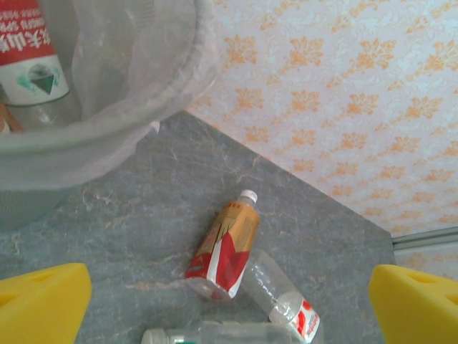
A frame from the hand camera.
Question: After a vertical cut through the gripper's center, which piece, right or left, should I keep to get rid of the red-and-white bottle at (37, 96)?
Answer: Right.

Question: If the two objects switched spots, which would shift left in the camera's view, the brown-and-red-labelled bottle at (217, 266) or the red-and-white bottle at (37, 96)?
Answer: The brown-and-red-labelled bottle.

